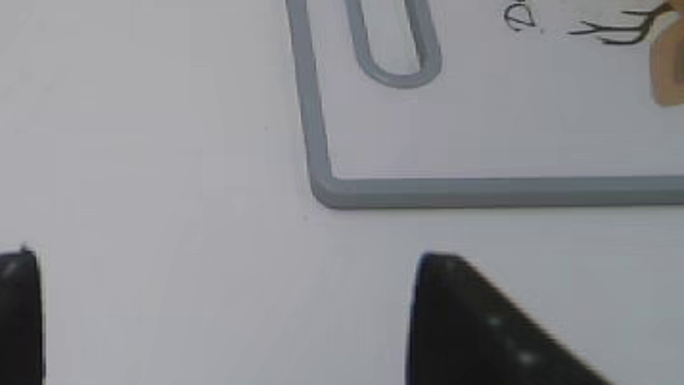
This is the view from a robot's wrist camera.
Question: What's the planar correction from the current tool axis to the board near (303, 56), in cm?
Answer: The alignment correction needed for the board near (303, 56) in the gripper's frame is 4.1 cm to the right and 7.3 cm down.

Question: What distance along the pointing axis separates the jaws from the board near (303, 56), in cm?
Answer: Close to 31.6 cm.

